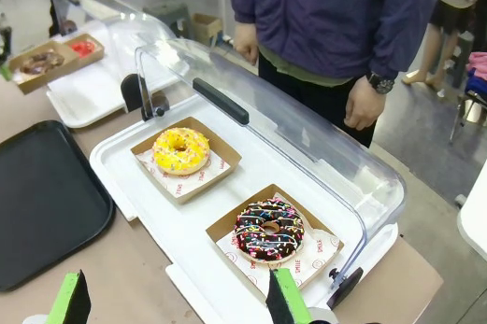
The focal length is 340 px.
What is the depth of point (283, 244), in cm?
42.9
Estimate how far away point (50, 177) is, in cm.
62.1
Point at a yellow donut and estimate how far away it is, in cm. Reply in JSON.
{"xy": [181, 149], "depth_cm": 58.5}
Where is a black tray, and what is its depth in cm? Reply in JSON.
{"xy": [35, 202], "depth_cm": 58.9}
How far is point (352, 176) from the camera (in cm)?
42.2
